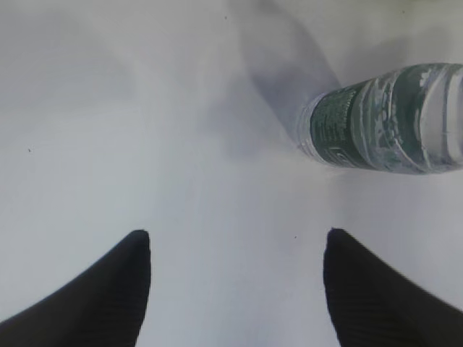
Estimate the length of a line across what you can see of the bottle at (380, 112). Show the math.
Real size ≈ 5.0 cm
Edges: (380, 76), (380, 170)
Size in pixels = 170 − 76 = 94 px
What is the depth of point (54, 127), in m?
0.24
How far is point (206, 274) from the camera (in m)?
0.27
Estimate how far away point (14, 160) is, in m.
0.24
